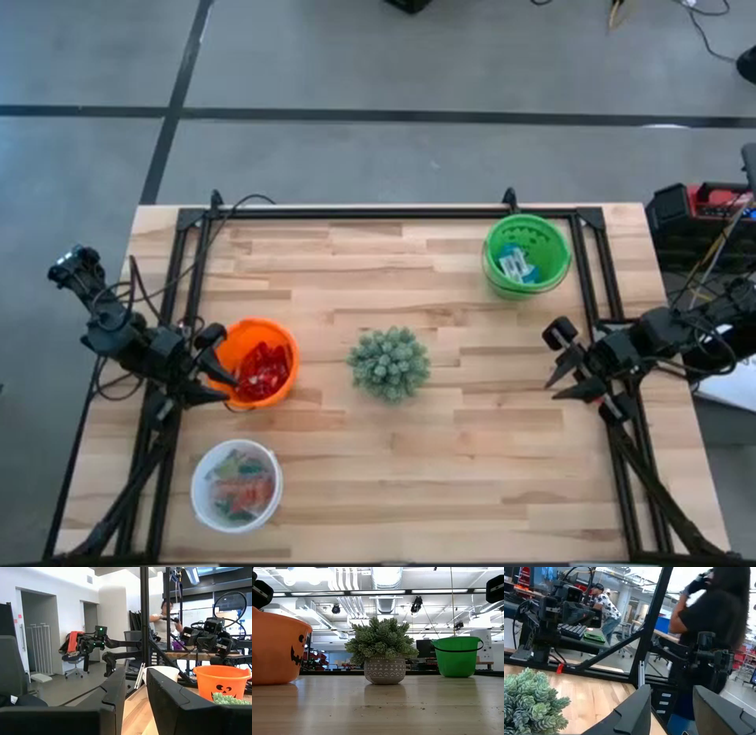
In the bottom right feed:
[request] How far does the plant @ (x=510, y=700) sit to either side of the jaws (cm)? Tell me briefly.
[reply] I'd say 20.9 cm left.
[request] In the wrist camera image, does the gripper need to move up or down to point straight at the plant @ (x=510, y=700)? Tell me briefly.
[reply] Down.
[request] The plant @ (x=510, y=700): still ahead of the fingertips after they advance 7 cm in the direction they face?
[reply] yep
